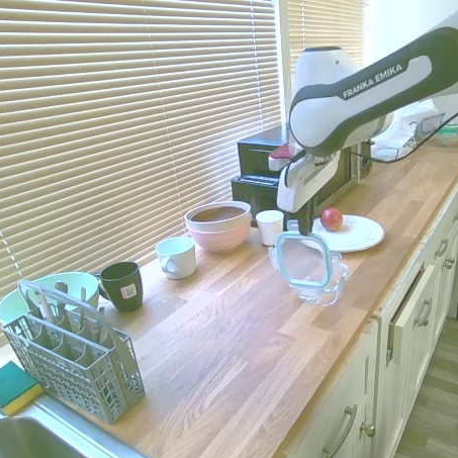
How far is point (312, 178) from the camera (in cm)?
72.0
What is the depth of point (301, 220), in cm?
79.5
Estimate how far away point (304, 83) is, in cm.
62.2
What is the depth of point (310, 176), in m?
0.71
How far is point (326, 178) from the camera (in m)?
0.78
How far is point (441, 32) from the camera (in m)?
0.41
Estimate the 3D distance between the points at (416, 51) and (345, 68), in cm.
18.3
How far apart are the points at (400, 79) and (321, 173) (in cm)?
31.1
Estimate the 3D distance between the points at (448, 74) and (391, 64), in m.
0.06
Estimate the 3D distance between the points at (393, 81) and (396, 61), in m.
0.02
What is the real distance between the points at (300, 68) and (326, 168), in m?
0.20
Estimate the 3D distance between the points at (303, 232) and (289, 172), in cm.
18.5
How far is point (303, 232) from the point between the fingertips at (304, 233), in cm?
1.0
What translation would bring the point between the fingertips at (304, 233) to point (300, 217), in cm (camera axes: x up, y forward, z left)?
2.9, -3.2, 0.9
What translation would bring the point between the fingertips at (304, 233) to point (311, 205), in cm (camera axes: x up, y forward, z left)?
5.2, -4.4, -1.2
